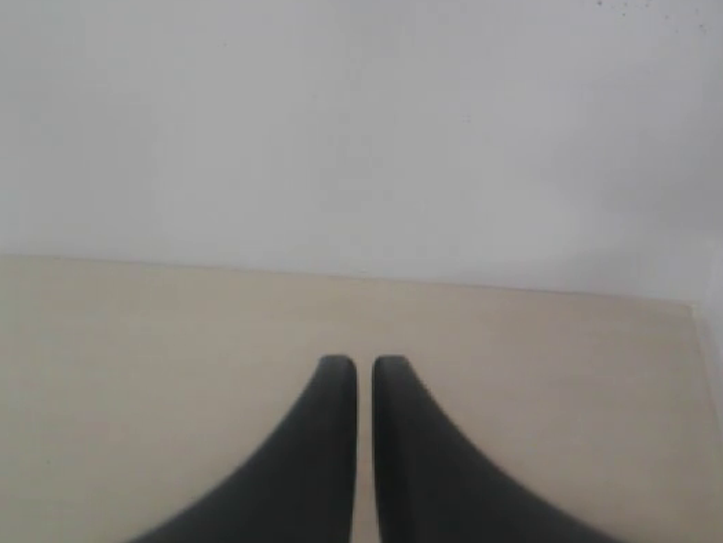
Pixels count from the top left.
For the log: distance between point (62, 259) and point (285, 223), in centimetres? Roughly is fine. Looks like 23 centimetres.
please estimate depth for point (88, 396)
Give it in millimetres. Point (88, 396) sits about 477 millimetres away.
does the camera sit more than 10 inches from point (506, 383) Yes
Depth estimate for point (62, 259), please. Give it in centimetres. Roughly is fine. Point (62, 259) sits about 69 centimetres away.
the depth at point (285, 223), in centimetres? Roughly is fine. Its depth is about 65 centimetres.
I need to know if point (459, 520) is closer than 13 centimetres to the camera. Yes
